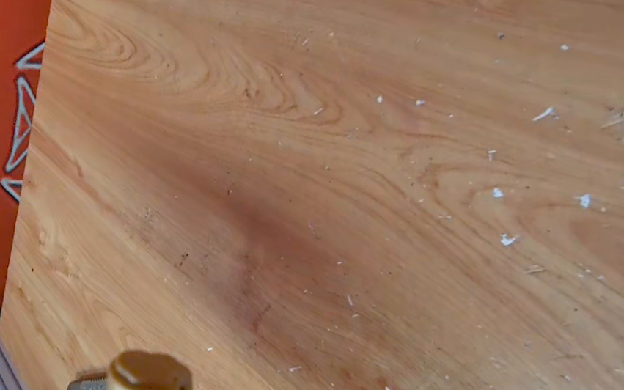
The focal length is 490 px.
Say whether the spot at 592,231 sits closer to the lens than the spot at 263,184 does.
Yes.

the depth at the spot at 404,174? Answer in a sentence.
In camera coordinates, the spot at 404,174 has a depth of 25.6 cm.

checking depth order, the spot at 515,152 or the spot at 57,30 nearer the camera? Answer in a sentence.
Of the spot at 515,152 and the spot at 57,30, the lower depth value goes to the spot at 515,152.

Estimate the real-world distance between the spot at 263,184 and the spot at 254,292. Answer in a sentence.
The real-world distance between the spot at 263,184 and the spot at 254,292 is approximately 6.2 cm.

